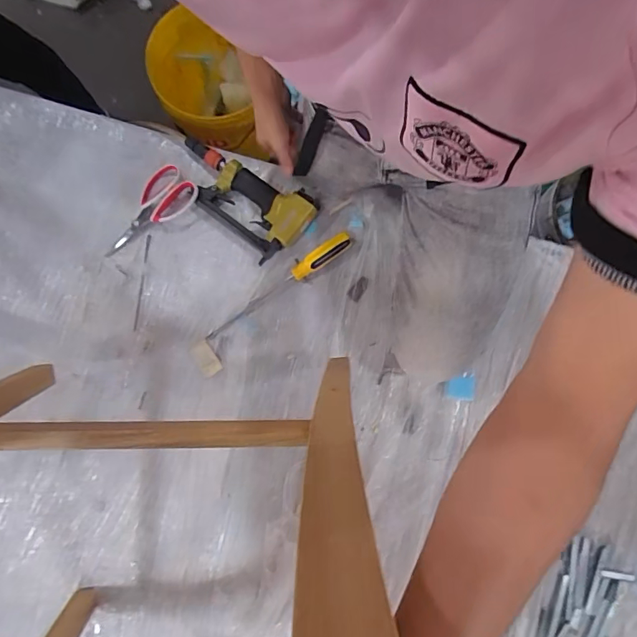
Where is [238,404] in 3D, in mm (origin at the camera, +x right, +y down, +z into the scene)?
(-130, 140, 765)

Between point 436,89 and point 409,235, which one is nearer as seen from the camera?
point 436,89

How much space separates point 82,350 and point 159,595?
40.5cm

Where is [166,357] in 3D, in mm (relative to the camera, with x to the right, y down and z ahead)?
(-253, 65, 784)

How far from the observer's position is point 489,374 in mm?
787

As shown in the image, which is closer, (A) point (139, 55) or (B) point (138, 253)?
(B) point (138, 253)

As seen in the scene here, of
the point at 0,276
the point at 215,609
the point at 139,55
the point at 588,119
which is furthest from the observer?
the point at 139,55

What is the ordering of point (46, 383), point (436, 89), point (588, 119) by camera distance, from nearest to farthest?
point (588, 119) < point (436, 89) < point (46, 383)

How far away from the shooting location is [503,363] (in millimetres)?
789

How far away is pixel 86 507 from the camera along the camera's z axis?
0.745m

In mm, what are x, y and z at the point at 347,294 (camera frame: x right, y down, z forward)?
(49, -41, 804)

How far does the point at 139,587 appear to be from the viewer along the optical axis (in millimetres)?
732

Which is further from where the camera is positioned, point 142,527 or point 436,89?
point 142,527

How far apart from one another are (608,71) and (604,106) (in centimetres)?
1.4

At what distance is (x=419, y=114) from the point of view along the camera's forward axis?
25.5 cm

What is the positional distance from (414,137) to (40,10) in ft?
6.109

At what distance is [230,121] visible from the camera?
3.796 feet

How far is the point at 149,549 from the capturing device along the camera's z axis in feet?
2.430

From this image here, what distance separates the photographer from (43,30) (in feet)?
5.094

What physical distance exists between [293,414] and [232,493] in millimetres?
157

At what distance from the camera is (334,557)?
0.252 meters

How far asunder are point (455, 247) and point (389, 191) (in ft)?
0.791

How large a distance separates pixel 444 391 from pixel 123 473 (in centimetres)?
52.6
